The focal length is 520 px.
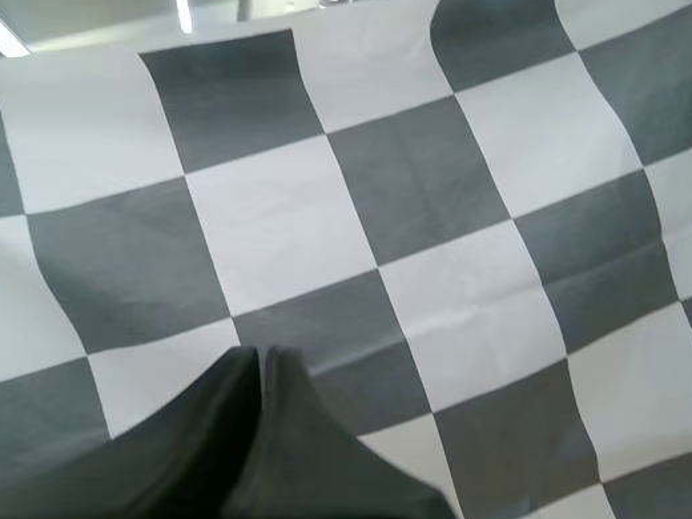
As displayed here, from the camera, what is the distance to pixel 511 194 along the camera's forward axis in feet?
1.89

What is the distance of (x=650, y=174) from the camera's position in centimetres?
59.4

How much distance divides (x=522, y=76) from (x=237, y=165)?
13.01 inches

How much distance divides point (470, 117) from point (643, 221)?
22.9 centimetres

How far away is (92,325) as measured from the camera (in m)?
0.47

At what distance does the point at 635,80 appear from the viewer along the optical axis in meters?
0.59

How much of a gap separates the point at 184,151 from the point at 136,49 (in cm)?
10.6

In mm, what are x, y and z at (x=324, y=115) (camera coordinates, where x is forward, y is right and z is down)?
(518, -23, -146)

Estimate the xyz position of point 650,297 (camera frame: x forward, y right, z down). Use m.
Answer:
(0.581, 0.334, 0.041)

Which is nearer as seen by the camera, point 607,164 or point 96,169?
point 96,169

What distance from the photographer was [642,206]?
23.19 inches

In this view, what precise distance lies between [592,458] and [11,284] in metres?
0.60

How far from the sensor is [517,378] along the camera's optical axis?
55.6 centimetres

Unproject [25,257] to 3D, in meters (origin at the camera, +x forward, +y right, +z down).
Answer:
(0.454, -0.290, -0.002)

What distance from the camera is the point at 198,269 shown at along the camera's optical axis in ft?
1.61

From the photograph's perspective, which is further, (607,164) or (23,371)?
(607,164)

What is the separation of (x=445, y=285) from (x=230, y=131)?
0.895ft

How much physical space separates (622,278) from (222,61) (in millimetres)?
481

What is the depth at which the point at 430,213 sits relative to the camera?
559 millimetres

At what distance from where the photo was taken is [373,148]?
532 mm

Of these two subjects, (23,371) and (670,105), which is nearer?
(23,371)
